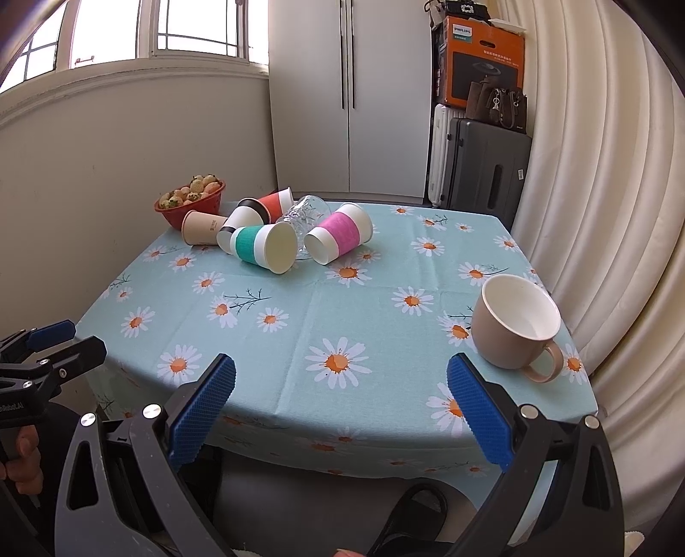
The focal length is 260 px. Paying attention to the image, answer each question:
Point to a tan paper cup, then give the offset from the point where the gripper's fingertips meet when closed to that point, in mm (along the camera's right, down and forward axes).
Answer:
(201,228), offset (-256, -141, 302)

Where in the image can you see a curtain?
[599,171]

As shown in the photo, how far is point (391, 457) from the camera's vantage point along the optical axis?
237 mm

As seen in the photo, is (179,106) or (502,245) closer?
(502,245)

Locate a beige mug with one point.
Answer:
(516, 327)

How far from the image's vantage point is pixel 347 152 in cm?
152.7

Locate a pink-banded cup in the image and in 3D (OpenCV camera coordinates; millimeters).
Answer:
(340,238), at (1, -68, 381)

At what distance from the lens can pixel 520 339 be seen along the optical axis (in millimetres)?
196

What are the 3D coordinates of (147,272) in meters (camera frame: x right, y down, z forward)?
(-0.368, -0.023, 0.407)

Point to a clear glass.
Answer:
[306, 216]

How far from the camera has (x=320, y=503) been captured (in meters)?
0.433

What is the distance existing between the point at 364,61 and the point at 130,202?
1.425m

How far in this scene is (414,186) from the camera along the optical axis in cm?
159.5

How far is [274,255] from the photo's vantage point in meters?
0.365

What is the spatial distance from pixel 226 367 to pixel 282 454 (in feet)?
0.985

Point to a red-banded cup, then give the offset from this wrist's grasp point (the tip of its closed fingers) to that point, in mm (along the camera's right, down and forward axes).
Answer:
[273, 202], offset (-126, -194, 344)

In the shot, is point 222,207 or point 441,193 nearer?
point 222,207

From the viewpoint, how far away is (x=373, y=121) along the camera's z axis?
1.370 metres

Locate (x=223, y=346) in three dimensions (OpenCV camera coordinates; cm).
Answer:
(-13.7, 7.2, 28.4)

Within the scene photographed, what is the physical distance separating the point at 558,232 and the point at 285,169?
164.1 cm

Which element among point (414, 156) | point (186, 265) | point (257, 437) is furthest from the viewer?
point (414, 156)

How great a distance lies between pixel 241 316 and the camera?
32.2cm

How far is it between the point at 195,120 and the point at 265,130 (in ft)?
2.293
